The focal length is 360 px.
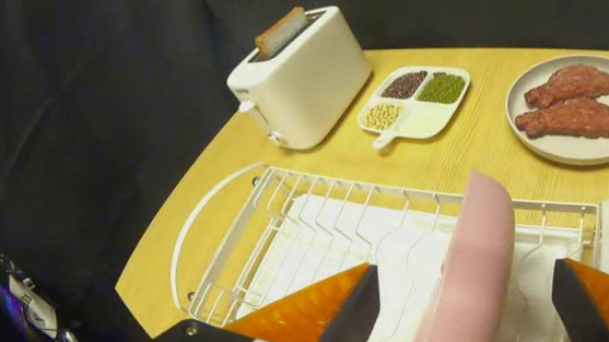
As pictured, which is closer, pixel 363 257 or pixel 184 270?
pixel 363 257

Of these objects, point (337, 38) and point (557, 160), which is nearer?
point (557, 160)

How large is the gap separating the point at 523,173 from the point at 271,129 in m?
0.38

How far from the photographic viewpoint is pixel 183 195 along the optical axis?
2.394 ft

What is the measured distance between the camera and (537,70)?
1.351ft

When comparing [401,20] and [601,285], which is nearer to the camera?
[601,285]

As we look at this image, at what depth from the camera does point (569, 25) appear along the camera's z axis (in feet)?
1.37

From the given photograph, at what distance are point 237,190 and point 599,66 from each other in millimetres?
624

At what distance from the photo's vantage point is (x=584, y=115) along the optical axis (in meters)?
0.33

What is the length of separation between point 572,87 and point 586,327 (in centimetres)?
43.0

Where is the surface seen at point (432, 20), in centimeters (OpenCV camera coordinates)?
(22.3, -32.9, 59.1)

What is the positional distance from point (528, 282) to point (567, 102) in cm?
27.8

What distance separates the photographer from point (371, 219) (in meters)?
0.42

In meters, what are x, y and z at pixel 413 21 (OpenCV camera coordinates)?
(0.194, -0.335, 0.619)

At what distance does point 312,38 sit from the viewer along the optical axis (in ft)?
1.71

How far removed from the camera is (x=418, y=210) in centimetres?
39.1

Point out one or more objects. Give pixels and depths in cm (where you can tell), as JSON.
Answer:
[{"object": "white toaster", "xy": [301, 75], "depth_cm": 51.9}, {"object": "pink plate", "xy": [465, 299]}, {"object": "white wire dish rack", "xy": [284, 228]}]

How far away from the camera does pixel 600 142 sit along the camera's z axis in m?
0.30
